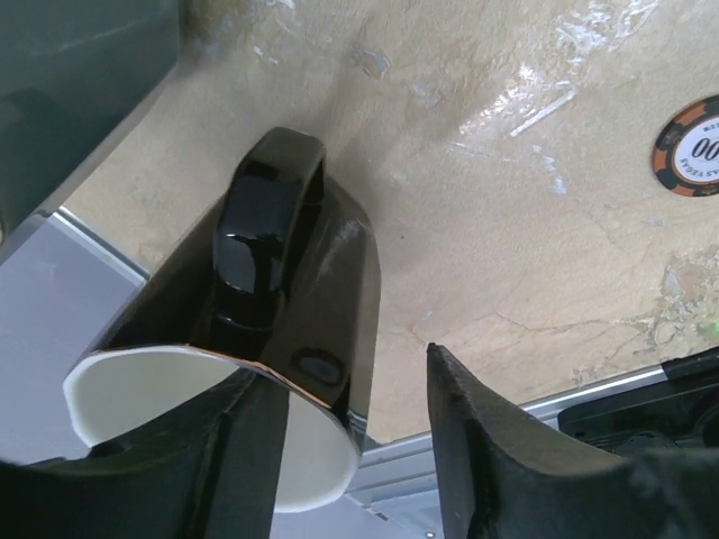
Which way is the dark mug at pixel (260, 298), left or right of the gripper jaws? left
